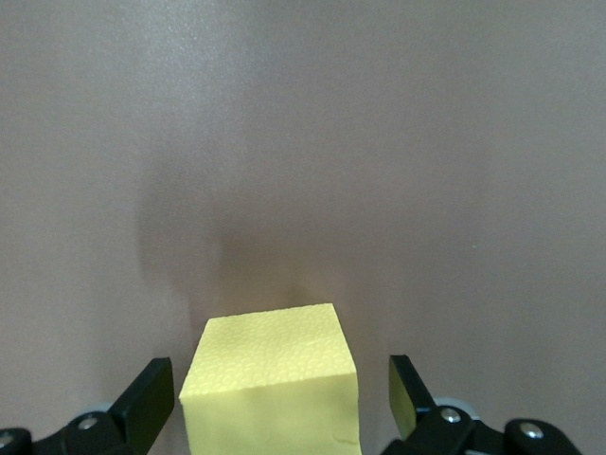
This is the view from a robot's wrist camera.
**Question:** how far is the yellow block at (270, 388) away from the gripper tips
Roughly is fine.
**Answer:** about 5 centimeters

